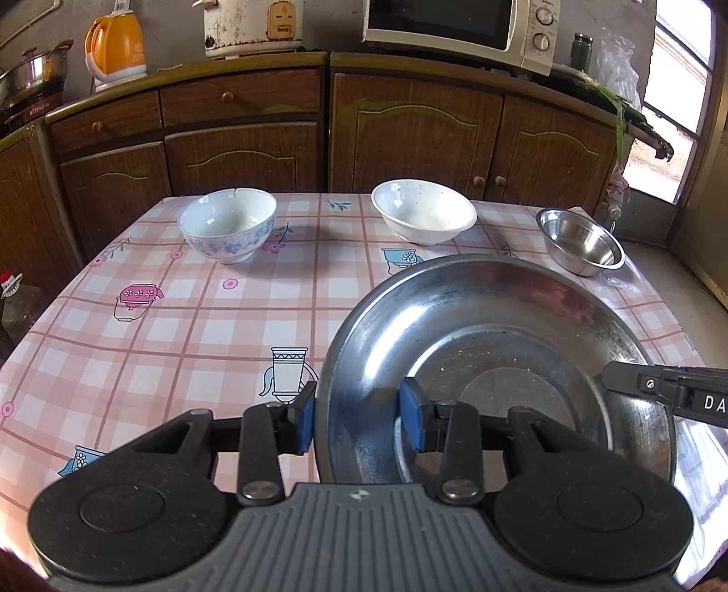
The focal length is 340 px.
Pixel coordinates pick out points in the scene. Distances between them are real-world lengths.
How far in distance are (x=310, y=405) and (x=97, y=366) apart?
0.303 meters

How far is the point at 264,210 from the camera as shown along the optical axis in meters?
0.426

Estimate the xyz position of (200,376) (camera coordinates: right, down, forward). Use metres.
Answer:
(-0.154, 0.063, 0.294)

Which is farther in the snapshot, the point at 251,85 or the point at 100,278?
the point at 251,85

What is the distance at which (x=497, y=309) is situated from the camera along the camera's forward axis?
0.199 metres

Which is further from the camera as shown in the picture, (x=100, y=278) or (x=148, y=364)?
(x=100, y=278)

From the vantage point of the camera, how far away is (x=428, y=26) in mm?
544

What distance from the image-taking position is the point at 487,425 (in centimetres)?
9.5

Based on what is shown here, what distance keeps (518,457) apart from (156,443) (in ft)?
0.304

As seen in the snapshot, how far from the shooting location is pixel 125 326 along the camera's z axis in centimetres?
32.2

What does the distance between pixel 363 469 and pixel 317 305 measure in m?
0.253

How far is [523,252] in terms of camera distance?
0.489 metres

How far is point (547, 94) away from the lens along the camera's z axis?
57.2 cm

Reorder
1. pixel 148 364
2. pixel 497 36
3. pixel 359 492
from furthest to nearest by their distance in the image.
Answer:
pixel 497 36, pixel 148 364, pixel 359 492

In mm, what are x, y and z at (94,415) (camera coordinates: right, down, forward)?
(-256, 100, 239)

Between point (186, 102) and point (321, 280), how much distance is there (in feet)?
1.847

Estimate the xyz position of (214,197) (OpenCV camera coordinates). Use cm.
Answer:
(-20.4, -15.6, 42.0)

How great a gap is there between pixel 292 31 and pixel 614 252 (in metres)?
0.872

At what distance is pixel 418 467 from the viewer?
0.490 feet

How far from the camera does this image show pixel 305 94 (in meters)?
0.598

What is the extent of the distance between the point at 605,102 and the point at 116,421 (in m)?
1.106

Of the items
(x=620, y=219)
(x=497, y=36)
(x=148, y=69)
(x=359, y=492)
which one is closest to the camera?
(x=359, y=492)

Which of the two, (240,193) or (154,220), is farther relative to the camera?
(154,220)
